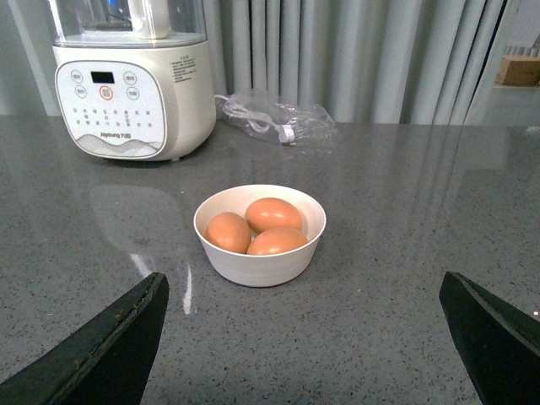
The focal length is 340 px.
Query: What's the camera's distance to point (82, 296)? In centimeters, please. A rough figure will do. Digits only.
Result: 28
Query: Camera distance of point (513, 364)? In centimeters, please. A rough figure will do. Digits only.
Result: 7
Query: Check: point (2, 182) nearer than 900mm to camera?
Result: yes
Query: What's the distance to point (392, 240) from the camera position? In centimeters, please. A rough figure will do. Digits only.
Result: 35
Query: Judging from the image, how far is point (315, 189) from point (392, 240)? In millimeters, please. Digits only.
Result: 133
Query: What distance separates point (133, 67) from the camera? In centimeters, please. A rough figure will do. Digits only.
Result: 42
